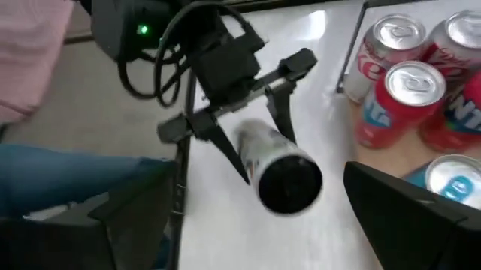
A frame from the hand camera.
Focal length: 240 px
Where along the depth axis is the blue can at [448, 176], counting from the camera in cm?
Maybe 20 centimetres.
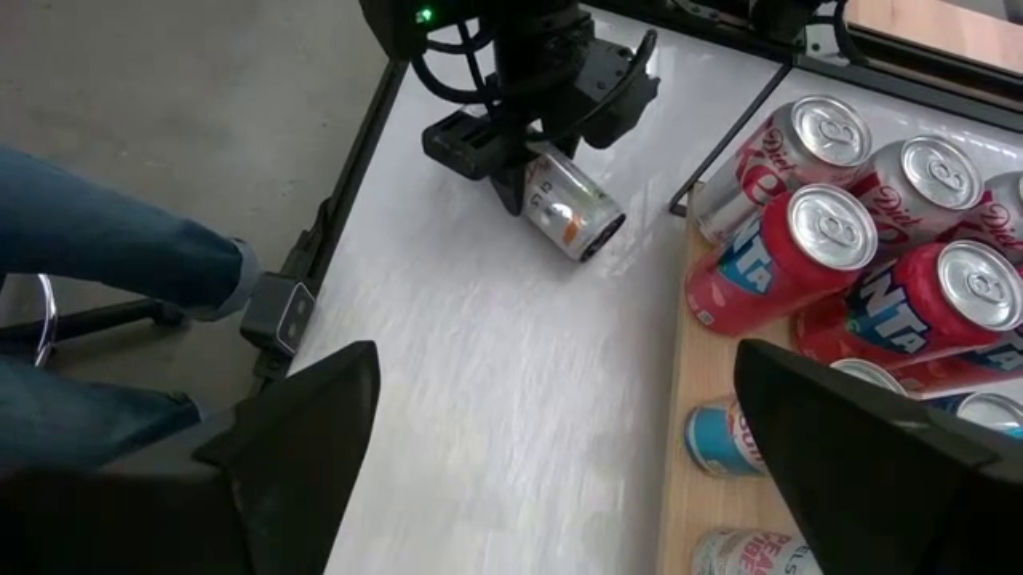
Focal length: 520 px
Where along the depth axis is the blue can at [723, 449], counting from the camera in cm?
Maybe 30 centimetres.
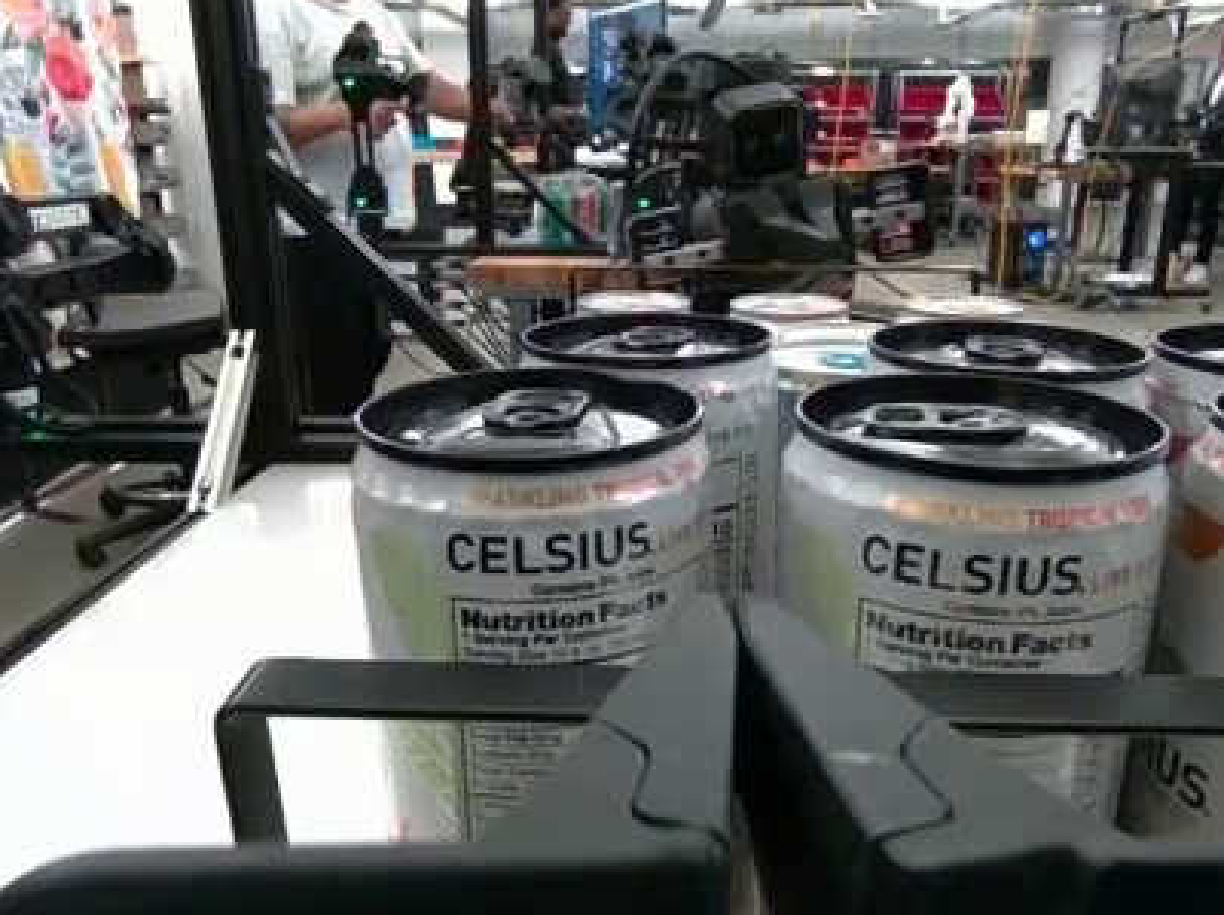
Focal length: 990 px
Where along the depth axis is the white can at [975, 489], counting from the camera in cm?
Maybe 13 centimetres.
